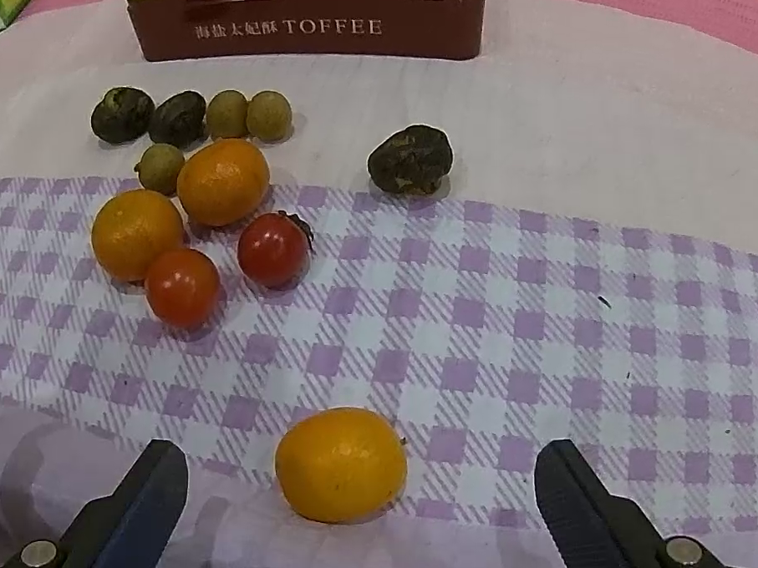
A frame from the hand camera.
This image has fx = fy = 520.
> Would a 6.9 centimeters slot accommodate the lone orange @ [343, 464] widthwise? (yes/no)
Yes.
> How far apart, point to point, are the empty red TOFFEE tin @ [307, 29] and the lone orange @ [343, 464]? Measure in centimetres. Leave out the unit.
25.5
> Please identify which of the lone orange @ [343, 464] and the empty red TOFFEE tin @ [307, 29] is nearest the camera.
lone orange
